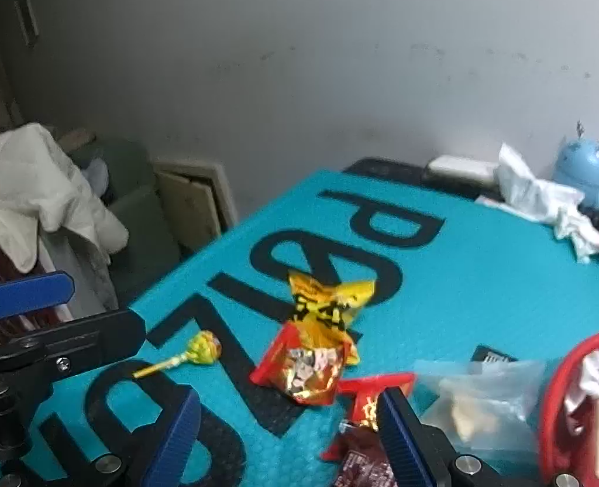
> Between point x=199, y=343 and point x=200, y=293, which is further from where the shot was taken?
Point x=200, y=293.
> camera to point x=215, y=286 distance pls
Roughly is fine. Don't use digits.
Thirty-six centimetres.
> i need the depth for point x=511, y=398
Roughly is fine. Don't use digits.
Seventeen centimetres.
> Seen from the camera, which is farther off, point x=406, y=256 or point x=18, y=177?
Point x=18, y=177.
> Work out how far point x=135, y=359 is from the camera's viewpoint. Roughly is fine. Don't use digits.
Twenty-nine centimetres.
